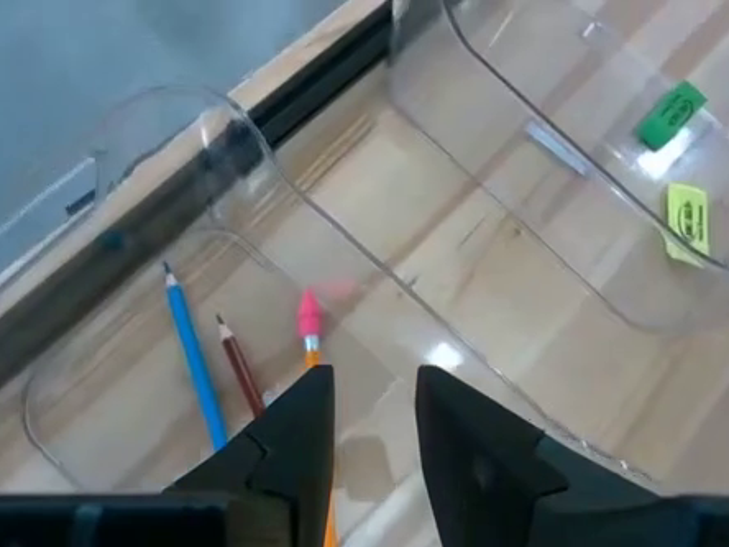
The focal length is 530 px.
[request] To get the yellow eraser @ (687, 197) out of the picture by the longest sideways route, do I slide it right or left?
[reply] left
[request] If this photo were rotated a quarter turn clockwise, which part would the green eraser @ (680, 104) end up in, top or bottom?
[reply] bottom
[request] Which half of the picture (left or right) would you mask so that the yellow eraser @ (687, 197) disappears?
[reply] right
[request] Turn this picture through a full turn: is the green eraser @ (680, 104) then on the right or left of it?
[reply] right
